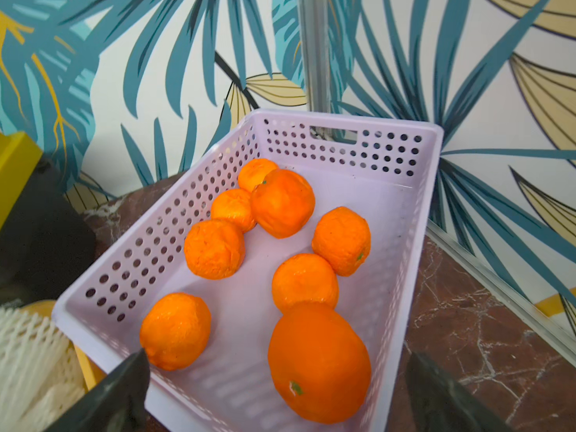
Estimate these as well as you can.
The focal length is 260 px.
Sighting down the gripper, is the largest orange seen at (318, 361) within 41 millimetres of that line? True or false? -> false
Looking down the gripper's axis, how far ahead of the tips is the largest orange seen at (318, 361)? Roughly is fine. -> about 2 inches
